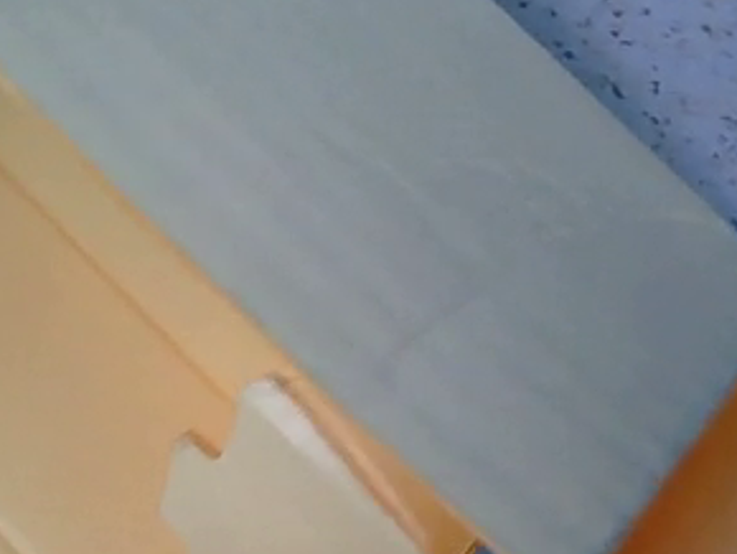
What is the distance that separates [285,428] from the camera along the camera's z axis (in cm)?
7.3

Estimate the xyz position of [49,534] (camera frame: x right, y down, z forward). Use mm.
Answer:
(-48, 39, 156)

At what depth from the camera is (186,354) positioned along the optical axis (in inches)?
6.70

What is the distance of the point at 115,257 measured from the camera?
0.558 feet

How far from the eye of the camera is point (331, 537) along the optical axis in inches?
3.05

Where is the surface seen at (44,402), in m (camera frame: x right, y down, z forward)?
(-0.050, 0.020, 0.164)

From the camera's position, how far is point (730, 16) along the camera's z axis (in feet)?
0.714

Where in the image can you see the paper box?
(339, 186)

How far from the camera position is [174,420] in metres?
0.165

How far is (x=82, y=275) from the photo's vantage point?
0.173m

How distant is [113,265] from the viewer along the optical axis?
17.2 cm
